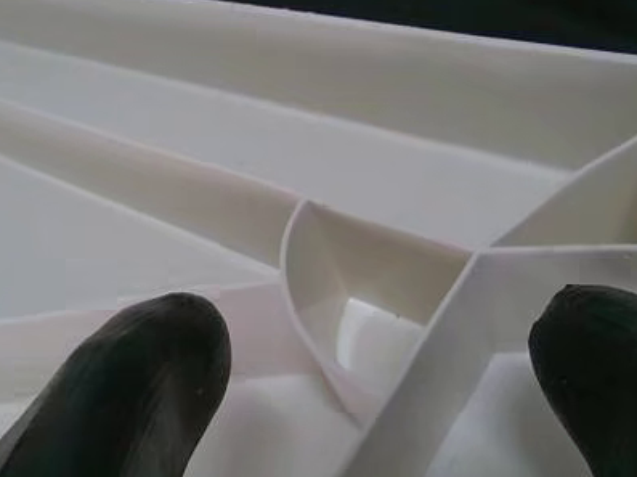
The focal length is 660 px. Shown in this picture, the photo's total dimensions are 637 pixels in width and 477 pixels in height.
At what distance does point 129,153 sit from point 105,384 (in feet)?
0.39

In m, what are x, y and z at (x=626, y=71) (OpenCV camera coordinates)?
(0.065, -0.035, 0.139)

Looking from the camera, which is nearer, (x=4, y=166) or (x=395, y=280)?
(x=395, y=280)

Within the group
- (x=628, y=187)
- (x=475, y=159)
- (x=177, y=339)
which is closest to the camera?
(x=177, y=339)

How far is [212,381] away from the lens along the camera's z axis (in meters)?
0.10

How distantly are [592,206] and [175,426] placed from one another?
85mm

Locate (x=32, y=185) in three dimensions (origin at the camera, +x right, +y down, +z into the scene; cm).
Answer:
(-8.8, -1.6, 20.5)

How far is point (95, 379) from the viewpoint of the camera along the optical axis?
0.07 metres

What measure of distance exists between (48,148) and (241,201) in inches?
2.96

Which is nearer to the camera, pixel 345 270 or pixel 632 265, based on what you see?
pixel 632 265

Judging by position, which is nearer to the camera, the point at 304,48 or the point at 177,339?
the point at 177,339

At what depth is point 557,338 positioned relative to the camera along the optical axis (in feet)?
0.30

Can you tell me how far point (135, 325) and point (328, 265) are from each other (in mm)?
63

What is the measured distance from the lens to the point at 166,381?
0.256 feet

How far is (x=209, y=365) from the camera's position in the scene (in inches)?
3.69

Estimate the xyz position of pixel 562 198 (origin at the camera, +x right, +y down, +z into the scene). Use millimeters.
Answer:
(46, -7, 122)

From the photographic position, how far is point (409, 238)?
130 millimetres

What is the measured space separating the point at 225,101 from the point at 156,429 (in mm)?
155

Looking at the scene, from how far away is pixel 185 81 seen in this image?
224mm

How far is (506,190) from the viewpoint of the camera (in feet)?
0.51

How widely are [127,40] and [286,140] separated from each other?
0.07 meters

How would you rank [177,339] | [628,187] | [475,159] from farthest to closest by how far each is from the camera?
1. [475,159]
2. [628,187]
3. [177,339]

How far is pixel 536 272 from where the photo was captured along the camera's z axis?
0.366 ft
